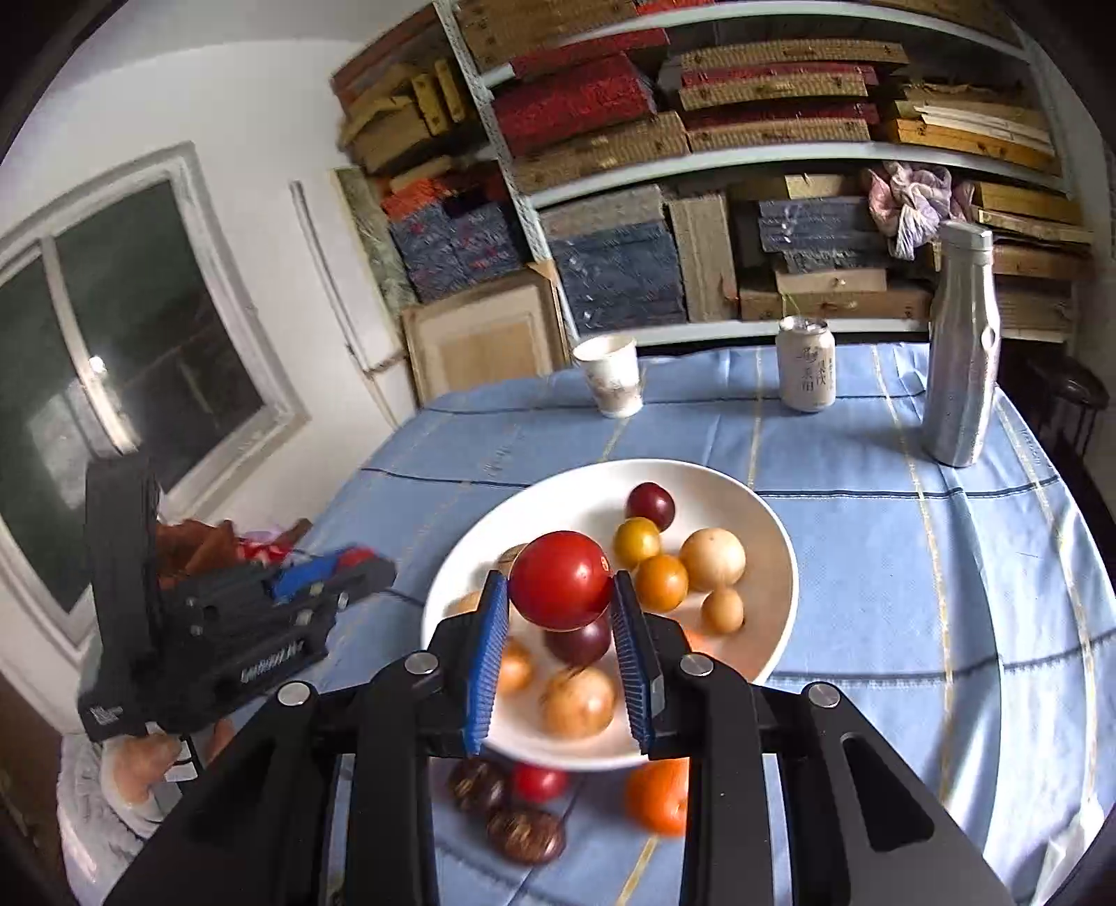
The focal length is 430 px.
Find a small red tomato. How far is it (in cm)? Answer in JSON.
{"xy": [536, 785], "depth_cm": 18.3}
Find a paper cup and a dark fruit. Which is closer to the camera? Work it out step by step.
Paper cup: pixel (610, 366), depth ≈ 47.0 cm
Dark fruit: pixel (649, 501), depth ≈ 31.7 cm
Depths: 31.7 < 47.0
Answer: dark fruit
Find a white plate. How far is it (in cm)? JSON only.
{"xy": [586, 498], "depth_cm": 37.3}
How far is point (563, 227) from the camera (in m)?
1.21
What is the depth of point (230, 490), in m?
1.03
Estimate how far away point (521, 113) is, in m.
0.89
